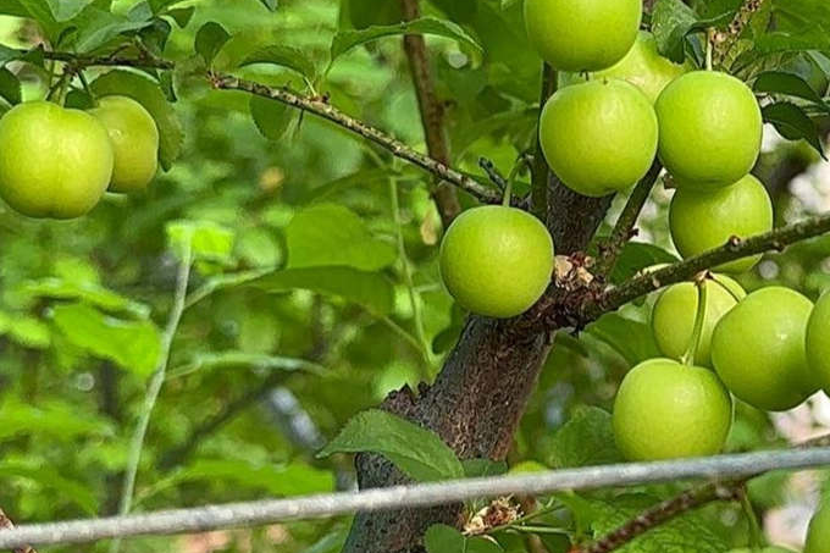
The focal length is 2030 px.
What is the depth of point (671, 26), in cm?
60.0
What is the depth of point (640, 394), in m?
0.545
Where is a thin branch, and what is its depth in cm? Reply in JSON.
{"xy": [360, 131], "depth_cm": 63.0}
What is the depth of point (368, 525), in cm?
63.3
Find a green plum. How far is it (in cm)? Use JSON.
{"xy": [720, 219], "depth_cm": 58.6}
